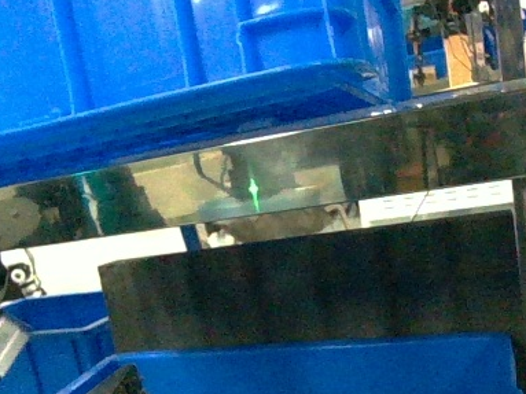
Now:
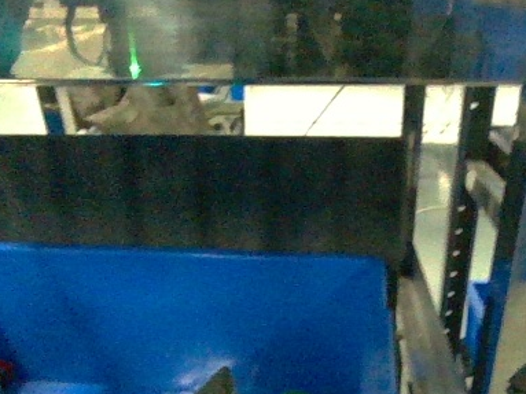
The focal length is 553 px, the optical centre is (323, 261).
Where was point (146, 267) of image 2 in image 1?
[279, 362]
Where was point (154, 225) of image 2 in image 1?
[283, 323]
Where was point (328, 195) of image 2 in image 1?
[444, 276]
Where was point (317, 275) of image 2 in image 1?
[443, 356]
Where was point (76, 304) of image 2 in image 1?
out of view
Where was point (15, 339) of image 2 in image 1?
out of view
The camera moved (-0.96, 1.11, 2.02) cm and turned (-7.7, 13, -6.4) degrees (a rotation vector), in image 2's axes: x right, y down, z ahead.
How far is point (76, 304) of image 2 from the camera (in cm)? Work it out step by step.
In image 1: out of view, so can't triangulate
Depth: about 58.6 cm
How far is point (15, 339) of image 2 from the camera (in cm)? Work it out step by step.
In image 1: out of view, so can't triangulate
Depth: about 60.8 cm
